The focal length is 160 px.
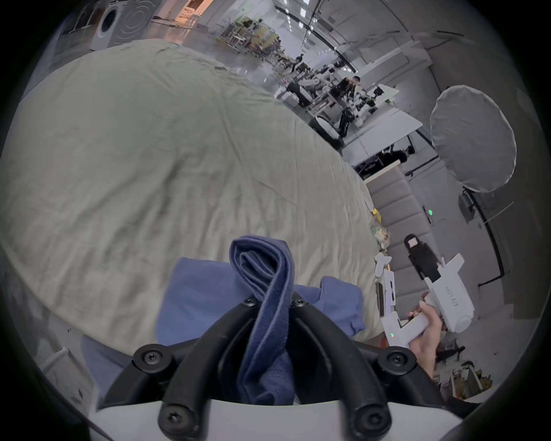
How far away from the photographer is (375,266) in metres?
0.689

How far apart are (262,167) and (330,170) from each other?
0.483 m

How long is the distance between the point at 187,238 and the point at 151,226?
2.22 inches

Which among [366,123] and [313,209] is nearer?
[313,209]

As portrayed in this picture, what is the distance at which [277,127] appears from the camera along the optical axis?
22.94 inches

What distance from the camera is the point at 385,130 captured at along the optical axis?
2.383 m

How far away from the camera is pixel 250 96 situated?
57.1 centimetres

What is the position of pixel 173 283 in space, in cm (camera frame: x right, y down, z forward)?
(-13.2, 8.1, 17.5)

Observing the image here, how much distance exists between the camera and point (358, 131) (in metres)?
3.098

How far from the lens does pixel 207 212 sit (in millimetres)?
252

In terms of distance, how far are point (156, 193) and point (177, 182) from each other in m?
0.042

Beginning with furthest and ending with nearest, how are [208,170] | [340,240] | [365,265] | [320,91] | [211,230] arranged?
1. [320,91]
2. [365,265]
3. [340,240]
4. [208,170]
5. [211,230]

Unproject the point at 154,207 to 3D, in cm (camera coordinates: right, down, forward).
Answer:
(-17.6, -2.0, 19.5)

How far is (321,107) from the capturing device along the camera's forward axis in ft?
10.741

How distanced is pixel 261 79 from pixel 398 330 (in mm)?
4176

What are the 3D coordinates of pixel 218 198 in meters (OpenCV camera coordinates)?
(-0.101, -0.040, 0.278)

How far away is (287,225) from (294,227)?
0.020 m

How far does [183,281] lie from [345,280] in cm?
43.8

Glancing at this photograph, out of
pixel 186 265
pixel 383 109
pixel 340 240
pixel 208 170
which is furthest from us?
pixel 383 109

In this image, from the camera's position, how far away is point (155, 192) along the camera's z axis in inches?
7.96

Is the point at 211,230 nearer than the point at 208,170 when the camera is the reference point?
Yes

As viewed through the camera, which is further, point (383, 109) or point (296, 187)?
point (383, 109)

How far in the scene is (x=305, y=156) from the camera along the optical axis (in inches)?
24.68
